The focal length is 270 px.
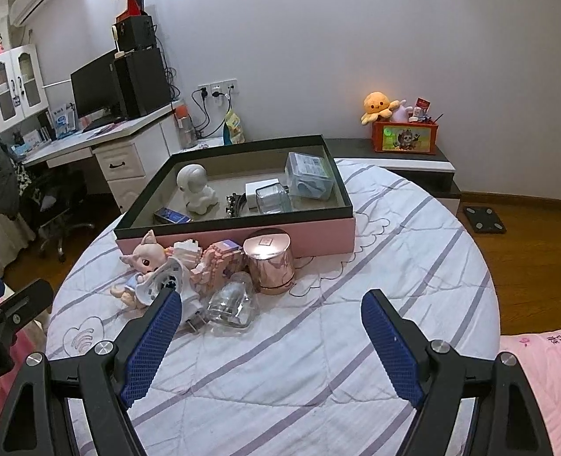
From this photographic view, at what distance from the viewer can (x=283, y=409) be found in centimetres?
16.7

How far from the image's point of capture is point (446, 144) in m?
1.324

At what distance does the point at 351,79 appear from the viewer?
4.064 ft

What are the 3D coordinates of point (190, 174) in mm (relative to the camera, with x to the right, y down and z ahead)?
(-125, -74, 357)

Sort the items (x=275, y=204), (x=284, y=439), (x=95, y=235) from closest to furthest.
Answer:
(x=284, y=439) → (x=275, y=204) → (x=95, y=235)

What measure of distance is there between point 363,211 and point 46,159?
74.88 inches

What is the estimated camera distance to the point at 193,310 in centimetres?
23.1

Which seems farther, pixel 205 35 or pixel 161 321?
pixel 205 35

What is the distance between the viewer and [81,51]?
125.7 cm

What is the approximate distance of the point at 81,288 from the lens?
28.2 centimetres

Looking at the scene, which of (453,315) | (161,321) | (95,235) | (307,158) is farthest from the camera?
(95,235)

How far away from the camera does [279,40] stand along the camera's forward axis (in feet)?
3.839

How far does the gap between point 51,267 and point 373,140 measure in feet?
7.439

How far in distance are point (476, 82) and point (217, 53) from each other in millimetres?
1474

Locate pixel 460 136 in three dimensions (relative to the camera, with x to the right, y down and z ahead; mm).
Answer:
(1070, -528, 1273)

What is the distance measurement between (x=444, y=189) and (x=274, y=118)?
991 mm

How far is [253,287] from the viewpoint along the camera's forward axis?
26.6cm

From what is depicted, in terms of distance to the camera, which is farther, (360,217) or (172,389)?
(360,217)

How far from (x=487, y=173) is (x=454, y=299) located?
1.682m

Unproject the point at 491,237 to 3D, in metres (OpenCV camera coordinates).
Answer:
(1.209, 0.062, 1.202)

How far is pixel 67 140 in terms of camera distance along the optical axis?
1.417 m

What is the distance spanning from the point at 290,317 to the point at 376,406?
11.2 centimetres

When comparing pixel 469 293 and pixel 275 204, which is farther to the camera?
pixel 275 204
